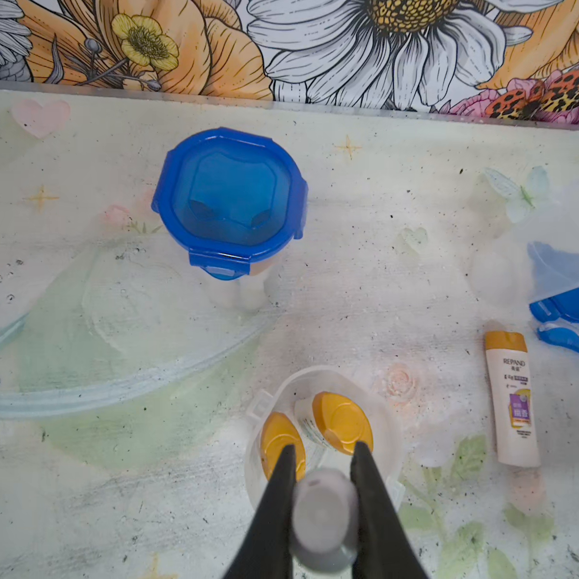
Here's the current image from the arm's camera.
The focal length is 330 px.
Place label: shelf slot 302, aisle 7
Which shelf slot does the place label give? Shelf slot 302
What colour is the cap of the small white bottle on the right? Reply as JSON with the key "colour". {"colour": "orange"}
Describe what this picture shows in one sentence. A gripper holds a whitish object above a pale patterned surface with a blue-lidded container, a translucent container of orange-capped items, a small white bottle with an orange cap, and a clear zip bag, beside a floral-print border.
For my lab report, what is the width of the blue lid at (230, 200)? Something like 9cm.
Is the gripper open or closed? The gripper is closed around a whitish object.
